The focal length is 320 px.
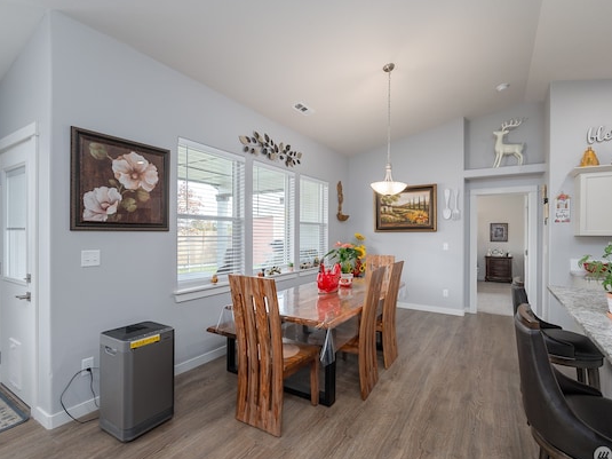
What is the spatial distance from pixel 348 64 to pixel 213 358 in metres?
3.38

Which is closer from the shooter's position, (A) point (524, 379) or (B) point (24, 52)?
(A) point (524, 379)

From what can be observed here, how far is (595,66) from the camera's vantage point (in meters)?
3.35

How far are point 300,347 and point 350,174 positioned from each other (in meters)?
4.30

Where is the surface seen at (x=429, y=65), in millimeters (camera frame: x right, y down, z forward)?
(1361, -1795, 3442)

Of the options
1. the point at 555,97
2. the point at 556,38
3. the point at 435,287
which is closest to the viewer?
the point at 556,38

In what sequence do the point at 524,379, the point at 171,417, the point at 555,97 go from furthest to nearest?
1. the point at 555,97
2. the point at 171,417
3. the point at 524,379

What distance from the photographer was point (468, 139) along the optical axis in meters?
5.21

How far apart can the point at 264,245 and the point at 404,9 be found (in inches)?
114

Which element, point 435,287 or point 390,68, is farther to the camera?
point 435,287

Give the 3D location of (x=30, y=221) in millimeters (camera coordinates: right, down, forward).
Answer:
(-1992, -56, 2372)

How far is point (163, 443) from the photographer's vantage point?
2.06 metres

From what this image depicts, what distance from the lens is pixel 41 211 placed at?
2.30 m

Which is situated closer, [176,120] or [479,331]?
[176,120]

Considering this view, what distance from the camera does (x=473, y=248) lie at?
526 centimetres

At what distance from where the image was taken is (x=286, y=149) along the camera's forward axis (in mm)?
4496

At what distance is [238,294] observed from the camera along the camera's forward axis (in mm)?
2189

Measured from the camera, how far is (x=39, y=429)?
223cm

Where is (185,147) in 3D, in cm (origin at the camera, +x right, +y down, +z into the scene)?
(-118, -81, 317)

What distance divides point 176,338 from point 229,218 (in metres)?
1.36

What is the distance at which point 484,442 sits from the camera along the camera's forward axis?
6.57 feet

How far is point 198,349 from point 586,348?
3.14m

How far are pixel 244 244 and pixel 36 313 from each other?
1.94 metres
